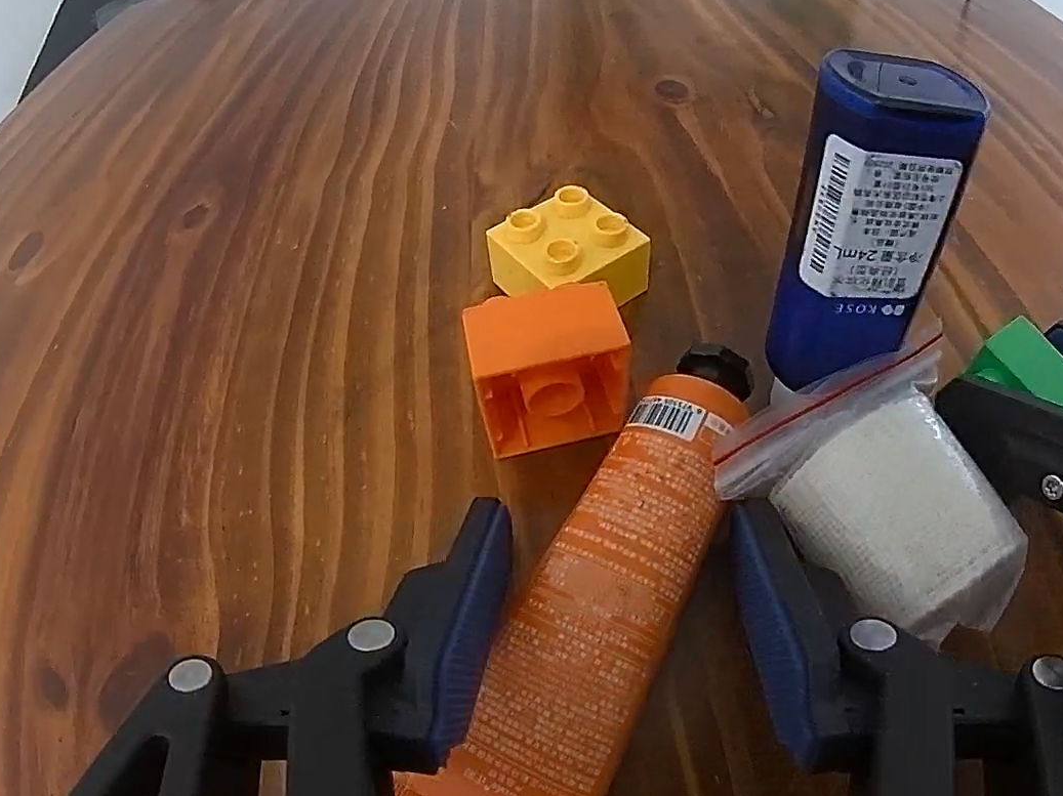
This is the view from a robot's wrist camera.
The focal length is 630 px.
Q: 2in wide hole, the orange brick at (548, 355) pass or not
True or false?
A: True.
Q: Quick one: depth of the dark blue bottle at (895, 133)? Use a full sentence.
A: The distance from the camera to the dark blue bottle at (895, 133) is 3.4in.
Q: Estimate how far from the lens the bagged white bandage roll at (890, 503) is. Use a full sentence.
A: In camera coordinates, the bagged white bandage roll at (890, 503) has a depth of 3.9in.
